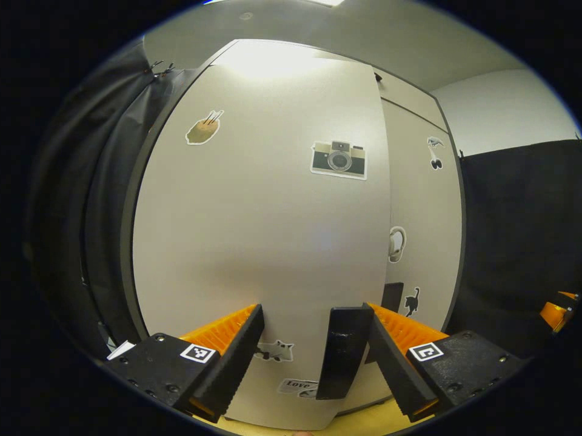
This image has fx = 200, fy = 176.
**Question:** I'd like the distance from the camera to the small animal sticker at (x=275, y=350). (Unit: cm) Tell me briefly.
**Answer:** Depth: 13.2 centimeters.

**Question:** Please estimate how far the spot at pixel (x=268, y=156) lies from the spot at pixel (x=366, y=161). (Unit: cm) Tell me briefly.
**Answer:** It's about 8.7 centimeters.

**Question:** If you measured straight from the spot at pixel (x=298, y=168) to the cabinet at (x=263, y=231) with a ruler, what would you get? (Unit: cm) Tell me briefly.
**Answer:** The distance is about 6.6 centimeters.

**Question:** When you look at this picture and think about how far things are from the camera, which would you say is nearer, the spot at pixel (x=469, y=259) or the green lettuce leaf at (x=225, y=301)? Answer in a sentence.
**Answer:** The camera can't see the green lettuce leaf from here.

